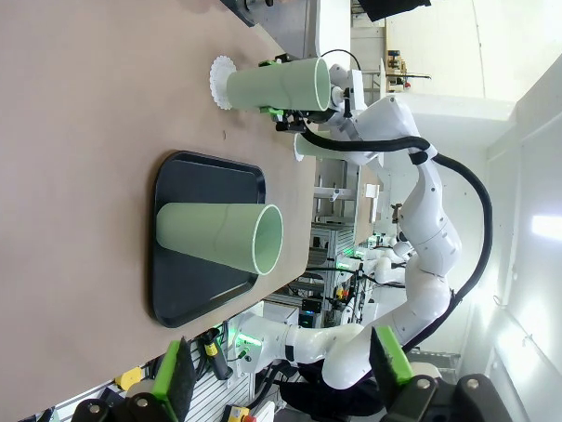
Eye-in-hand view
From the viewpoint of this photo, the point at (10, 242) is 24.3 centimeters away.
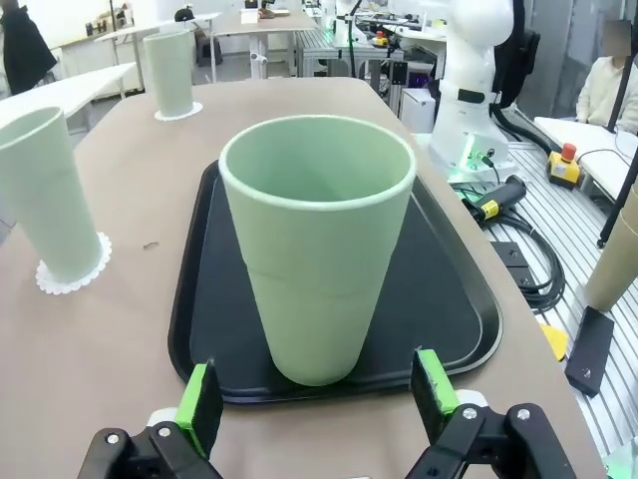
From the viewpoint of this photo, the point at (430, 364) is 12.6 centimeters away.
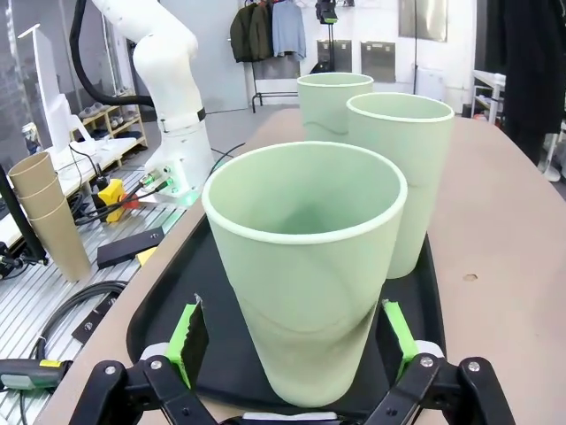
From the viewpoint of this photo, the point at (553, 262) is 28.3 centimeters away.
